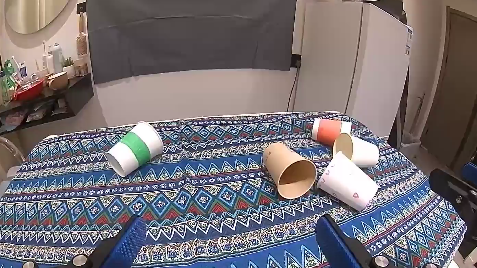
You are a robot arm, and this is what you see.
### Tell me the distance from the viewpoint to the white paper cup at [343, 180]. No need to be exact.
The camera is 29 centimeters from the white paper cup at [343, 180].

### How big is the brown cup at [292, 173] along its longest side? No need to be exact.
Best guess, 10 centimeters.

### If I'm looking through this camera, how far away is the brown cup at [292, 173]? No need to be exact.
It's roughly 35 centimeters from the lens.

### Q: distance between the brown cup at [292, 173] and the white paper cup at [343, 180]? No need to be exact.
Close to 9 centimeters.

